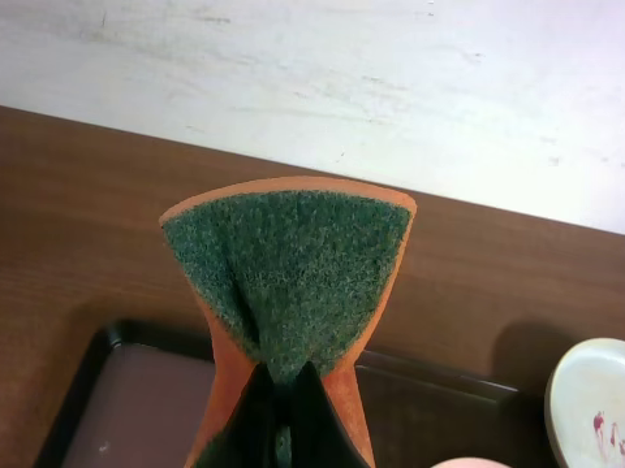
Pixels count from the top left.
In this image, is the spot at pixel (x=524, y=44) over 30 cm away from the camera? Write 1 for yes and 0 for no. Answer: 1
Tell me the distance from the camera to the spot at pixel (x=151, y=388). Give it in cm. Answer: 34.9
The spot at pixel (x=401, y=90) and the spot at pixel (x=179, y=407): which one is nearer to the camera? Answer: spot at pixel (x=179, y=407)
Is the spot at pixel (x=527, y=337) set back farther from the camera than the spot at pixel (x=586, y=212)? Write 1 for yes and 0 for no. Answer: 0
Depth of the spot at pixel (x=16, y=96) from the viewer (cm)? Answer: 49.7
